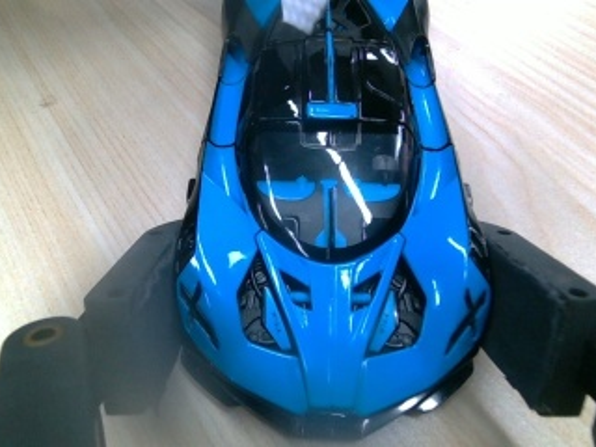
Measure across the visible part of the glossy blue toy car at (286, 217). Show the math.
Actual span ≈ 5.8 cm
Opposite edges: (185, 217), (474, 217)
Span in pixels = 474 − 185 = 289 px
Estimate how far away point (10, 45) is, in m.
0.16
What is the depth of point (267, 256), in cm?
7.7
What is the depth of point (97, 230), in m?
0.12
